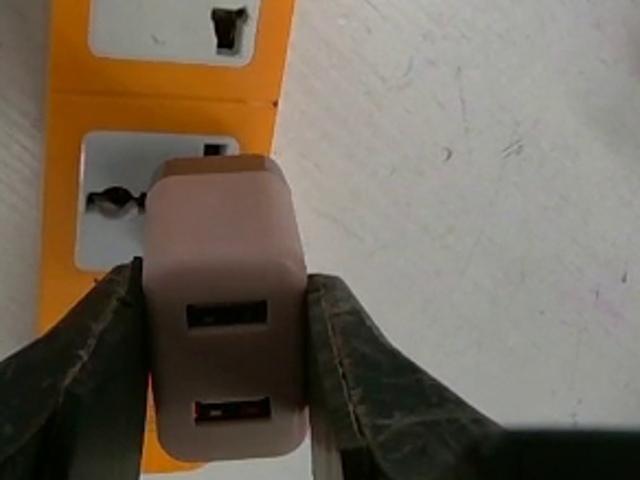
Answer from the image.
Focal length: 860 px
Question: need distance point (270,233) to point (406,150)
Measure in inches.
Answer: Roughly 4.1in

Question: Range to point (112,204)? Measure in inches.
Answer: Roughly 7.5in

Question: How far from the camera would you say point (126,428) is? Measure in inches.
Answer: Roughly 3.2in

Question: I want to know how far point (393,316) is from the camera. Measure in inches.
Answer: Roughly 10.3in

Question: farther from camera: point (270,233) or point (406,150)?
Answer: Point (406,150)

